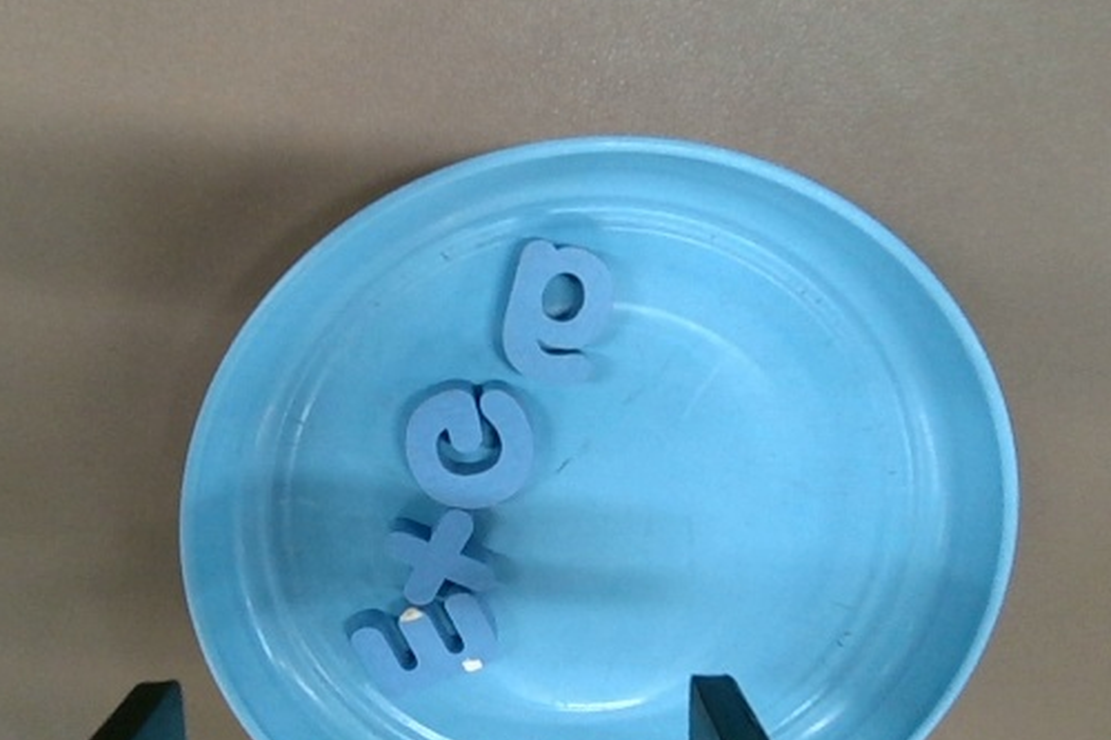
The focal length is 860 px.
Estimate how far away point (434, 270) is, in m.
0.20
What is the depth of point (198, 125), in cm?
19.6
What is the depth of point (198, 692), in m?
0.24
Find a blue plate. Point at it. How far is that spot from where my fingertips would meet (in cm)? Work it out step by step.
Where the fingertips would meet: pixel (437, 696), depth: about 16.4 cm
Blue plate: pixel (767, 501), depth: about 22.1 cm
Ahead = object depth - fingertip depth = 22.1 - 16.4 = 5.7 cm
Right of the fingertips: about 8.1 cm
Down from the fingertips: about -3.0 cm
Straight-line distance = sqrt(ahead^2 + right^2 + down^2) = sqrt(5.7^2 + 8.1^2 + (-3.0)^2) = 10.3 cm
